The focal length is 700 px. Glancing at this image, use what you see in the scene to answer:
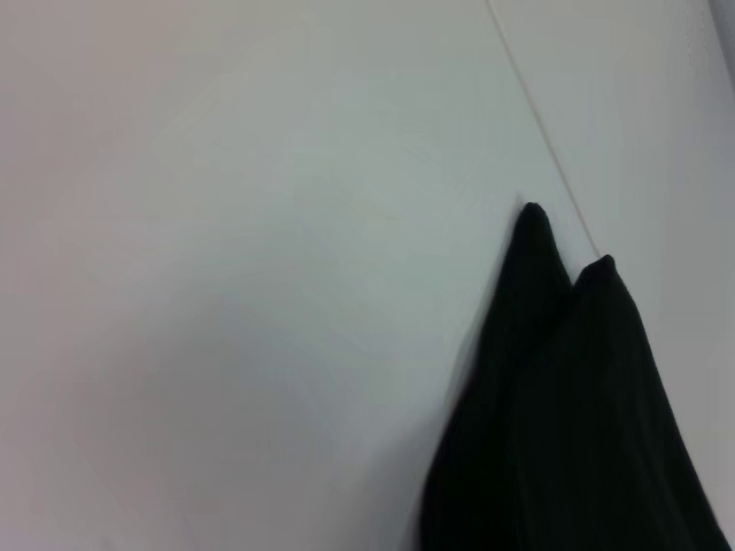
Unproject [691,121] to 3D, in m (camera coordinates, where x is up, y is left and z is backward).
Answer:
(0.134, -0.280, -0.596)

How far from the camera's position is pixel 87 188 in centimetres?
13.6

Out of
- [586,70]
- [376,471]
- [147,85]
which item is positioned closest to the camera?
[147,85]

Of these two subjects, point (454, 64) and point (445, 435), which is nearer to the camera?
point (445, 435)

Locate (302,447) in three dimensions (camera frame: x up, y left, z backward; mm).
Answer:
(-41, 14, -170)

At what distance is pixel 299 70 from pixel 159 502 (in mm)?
118

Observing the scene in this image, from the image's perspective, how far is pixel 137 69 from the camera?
0.15m

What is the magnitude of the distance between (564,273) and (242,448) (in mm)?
187

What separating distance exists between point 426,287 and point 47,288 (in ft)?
0.41

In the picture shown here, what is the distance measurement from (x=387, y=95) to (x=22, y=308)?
13.9 cm

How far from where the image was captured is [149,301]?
0.14 m

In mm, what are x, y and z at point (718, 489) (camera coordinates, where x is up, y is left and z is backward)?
(-138, -235, -463)

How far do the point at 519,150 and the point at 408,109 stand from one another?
84mm

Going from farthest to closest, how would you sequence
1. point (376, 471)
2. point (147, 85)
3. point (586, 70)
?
point (586, 70), point (376, 471), point (147, 85)

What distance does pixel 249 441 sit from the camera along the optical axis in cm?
15.7

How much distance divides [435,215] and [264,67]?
0.269 ft

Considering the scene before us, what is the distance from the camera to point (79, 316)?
0.428ft

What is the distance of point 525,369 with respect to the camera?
10.11 inches

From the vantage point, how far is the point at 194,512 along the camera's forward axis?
0.469 ft

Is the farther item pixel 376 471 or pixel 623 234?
pixel 623 234

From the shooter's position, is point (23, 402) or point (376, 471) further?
point (376, 471)

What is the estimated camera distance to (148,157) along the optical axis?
149 millimetres

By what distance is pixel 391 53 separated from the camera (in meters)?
0.23
